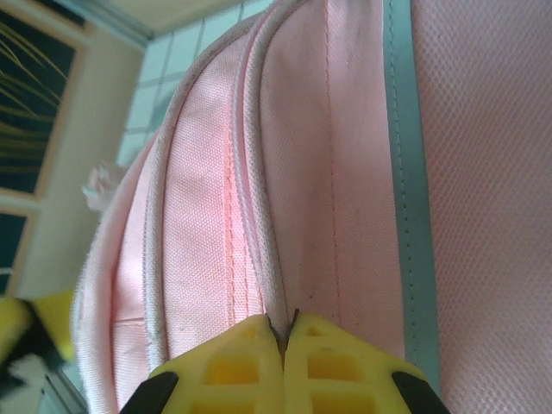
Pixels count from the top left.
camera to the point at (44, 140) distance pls 65.7 centimetres or so.
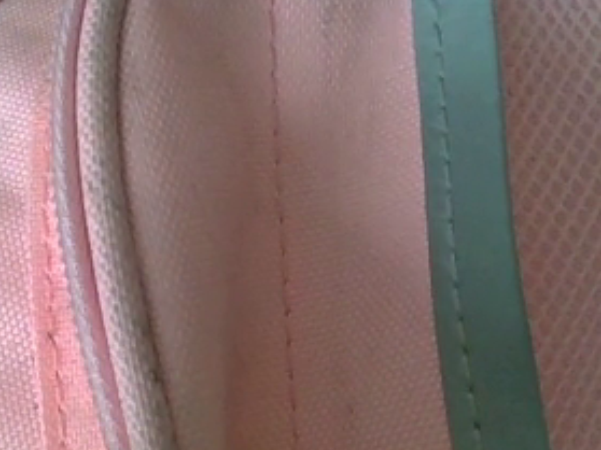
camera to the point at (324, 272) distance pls 10.7 centimetres or so.
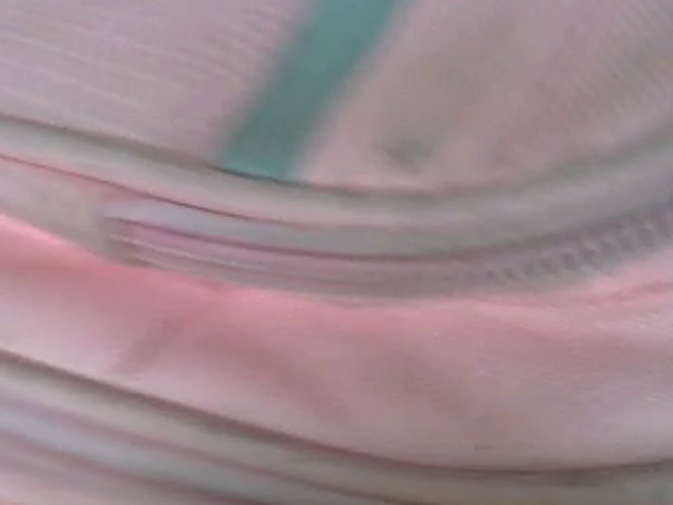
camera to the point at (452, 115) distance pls 11.3 centimetres or so.
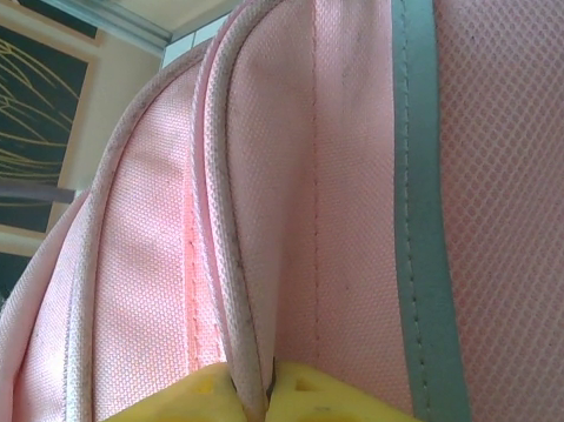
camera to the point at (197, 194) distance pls 9.2 centimetres or so.
